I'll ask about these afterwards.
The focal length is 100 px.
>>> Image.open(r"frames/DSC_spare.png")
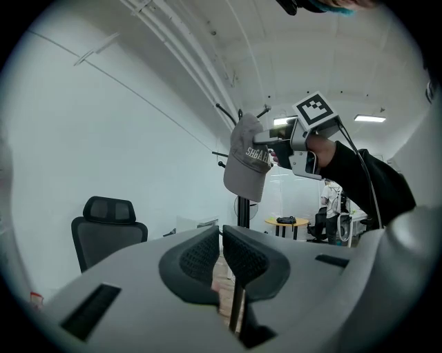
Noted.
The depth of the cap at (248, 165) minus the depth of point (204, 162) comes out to -1.637 m.
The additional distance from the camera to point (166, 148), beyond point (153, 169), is 0.165 m.
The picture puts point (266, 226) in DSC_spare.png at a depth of 2.859 m.
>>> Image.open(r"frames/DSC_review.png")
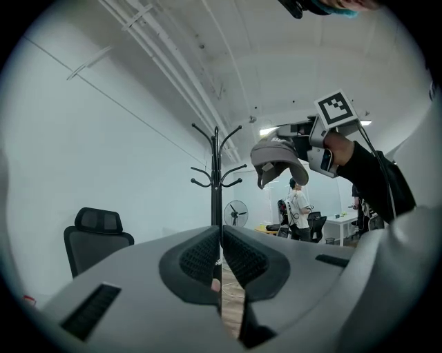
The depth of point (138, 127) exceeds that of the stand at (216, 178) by 0.434 m.
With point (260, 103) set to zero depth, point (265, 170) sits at -2.197 m.
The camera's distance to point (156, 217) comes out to 1.107 m.
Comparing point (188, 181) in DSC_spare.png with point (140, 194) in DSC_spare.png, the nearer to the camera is point (140, 194) in DSC_spare.png.
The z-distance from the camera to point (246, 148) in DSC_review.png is 3.834 m.
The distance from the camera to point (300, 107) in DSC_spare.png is 0.154 m.
